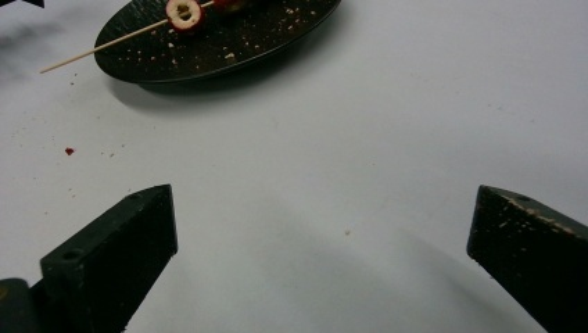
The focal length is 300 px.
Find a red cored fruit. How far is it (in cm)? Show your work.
Pixel: (182, 22)
Edges: (168, 16), (203, 16)
Span in the image = 203 - 168 = 35 px
Physical span ≈ 2.7 cm
Depth = focal length × physical span / span in the image = 300 × 2.7 / 35 = 23.1 cm
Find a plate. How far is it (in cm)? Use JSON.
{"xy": [162, 57], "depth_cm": 23.0}
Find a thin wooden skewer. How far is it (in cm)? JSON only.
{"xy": [162, 22], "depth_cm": 26.0}
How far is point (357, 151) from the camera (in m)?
0.15
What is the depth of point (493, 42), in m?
0.19
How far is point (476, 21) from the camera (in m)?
0.20
